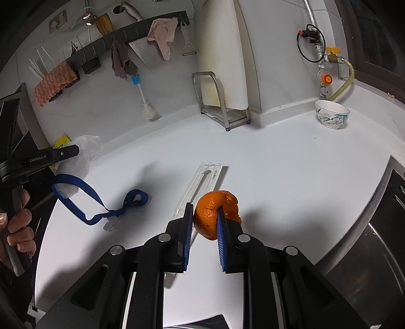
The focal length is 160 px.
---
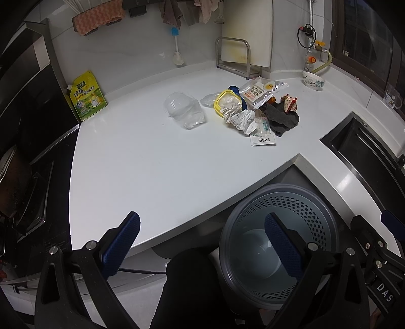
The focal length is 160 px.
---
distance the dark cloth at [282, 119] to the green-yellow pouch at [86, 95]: 66.9 centimeters
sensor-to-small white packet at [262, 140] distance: 29.6 centimeters
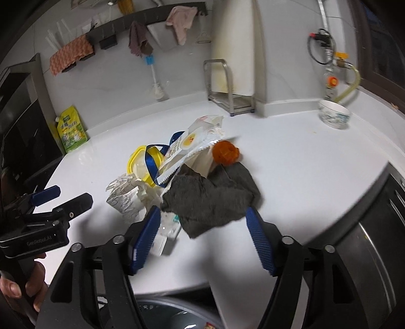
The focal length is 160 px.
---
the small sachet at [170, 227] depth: 19.1 centimeters
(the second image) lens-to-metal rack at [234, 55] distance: 51.6 centimeters
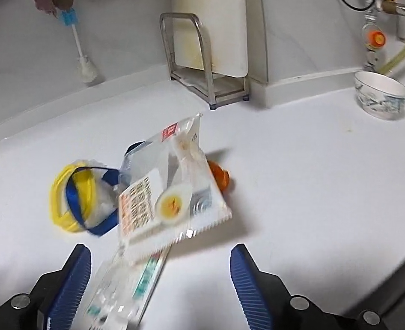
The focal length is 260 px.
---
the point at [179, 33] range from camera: 50.4 centimeters
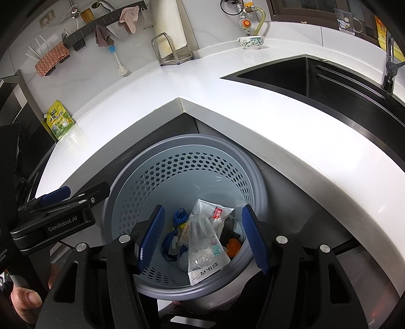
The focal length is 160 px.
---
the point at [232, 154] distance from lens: 23.4 centimeters
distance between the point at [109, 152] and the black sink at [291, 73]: 51.1 centimeters
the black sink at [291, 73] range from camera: 34.0 centimeters
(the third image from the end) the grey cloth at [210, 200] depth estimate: 17.4 centimeters
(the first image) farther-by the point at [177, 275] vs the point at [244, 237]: 9.1 centimeters
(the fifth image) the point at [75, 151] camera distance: 28.0 centimeters
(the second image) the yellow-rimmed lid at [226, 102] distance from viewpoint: 34.2 centimeters
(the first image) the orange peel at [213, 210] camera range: 11.2 centimeters
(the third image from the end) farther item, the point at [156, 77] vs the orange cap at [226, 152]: The point at [156, 77]
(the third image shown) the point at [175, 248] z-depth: 16.8 centimeters
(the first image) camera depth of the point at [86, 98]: 40.4 centimeters
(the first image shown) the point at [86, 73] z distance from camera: 33.8 centimeters
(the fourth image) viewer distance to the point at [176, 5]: 48.5 centimeters
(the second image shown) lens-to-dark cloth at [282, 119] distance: 30.1 centimeters
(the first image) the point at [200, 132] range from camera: 45.7 centimeters
